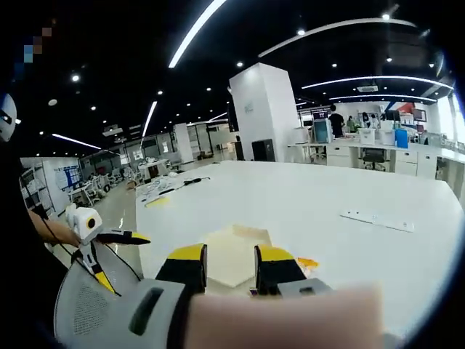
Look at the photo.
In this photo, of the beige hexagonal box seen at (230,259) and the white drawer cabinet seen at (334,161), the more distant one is the white drawer cabinet.
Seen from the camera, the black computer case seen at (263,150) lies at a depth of 110.9 in.
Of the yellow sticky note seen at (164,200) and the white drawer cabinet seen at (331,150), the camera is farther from the white drawer cabinet.
